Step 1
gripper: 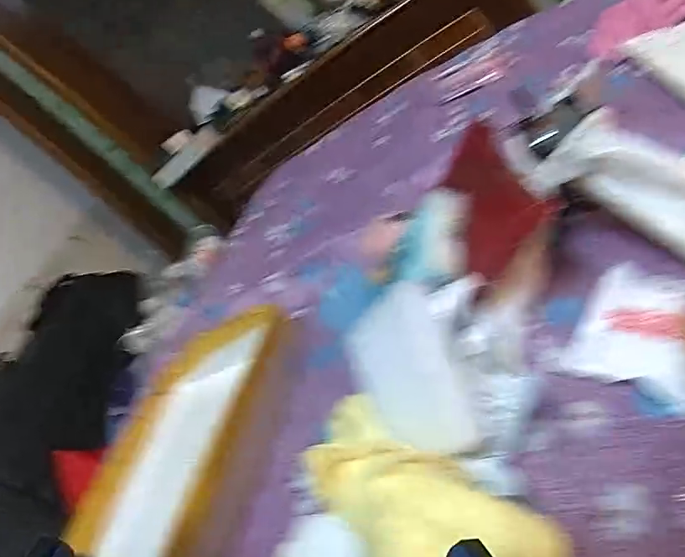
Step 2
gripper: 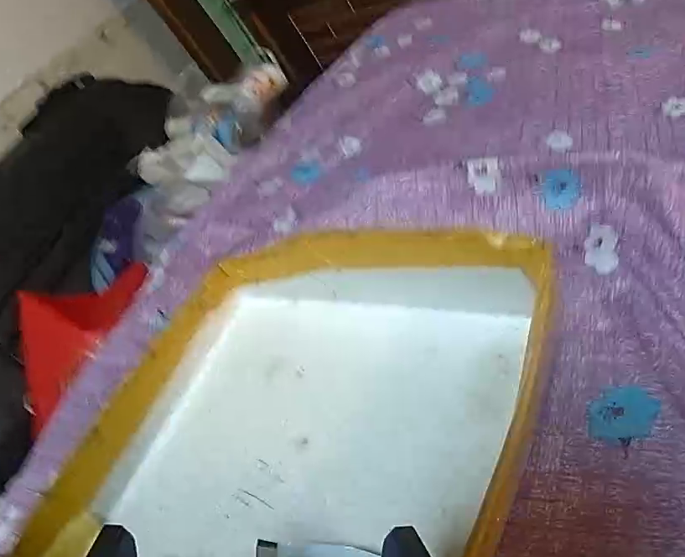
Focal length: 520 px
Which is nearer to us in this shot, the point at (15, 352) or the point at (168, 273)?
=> the point at (168, 273)
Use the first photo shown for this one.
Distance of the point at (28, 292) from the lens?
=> 1.52 m
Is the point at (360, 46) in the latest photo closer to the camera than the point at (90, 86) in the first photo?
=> yes
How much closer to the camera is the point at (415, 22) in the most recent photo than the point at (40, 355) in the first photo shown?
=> 0.74 m
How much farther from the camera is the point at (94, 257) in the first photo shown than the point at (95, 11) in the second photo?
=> 0.41 m
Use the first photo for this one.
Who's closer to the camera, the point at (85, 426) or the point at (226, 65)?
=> the point at (85, 426)
